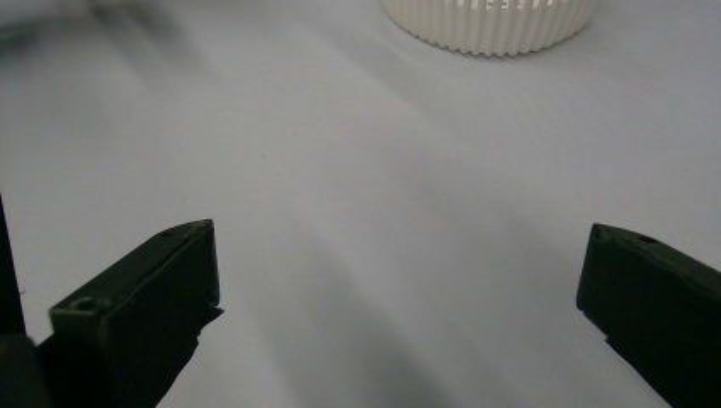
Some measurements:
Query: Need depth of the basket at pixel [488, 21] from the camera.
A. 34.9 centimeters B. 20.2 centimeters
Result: B
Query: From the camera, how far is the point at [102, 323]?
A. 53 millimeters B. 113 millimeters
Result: A
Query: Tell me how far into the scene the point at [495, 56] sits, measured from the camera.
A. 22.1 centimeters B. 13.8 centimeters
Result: A
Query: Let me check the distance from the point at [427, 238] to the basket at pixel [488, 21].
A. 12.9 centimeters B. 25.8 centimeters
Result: A
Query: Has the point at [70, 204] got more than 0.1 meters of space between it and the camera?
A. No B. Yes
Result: B
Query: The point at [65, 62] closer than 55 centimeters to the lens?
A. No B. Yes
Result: B
